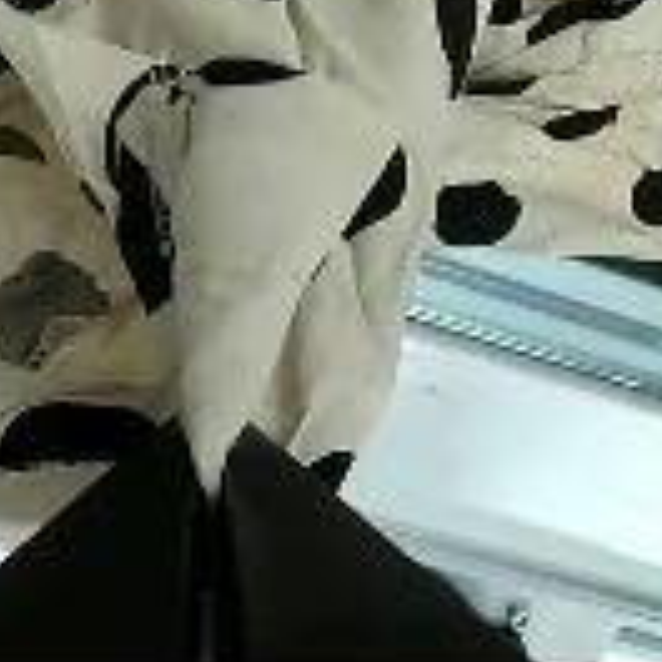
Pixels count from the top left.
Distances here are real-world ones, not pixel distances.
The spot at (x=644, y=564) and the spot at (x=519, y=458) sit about 0.087 m from each other.
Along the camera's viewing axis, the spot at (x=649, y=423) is 0.506 m out.
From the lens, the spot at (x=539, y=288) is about 0.468 m away.
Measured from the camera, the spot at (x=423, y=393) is 0.477 m away.
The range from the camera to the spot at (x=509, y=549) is 0.518 m.
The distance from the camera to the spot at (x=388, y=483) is 0.493 m.
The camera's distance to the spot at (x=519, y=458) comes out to 0.499 m.
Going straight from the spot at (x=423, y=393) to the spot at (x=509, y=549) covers 0.091 m.
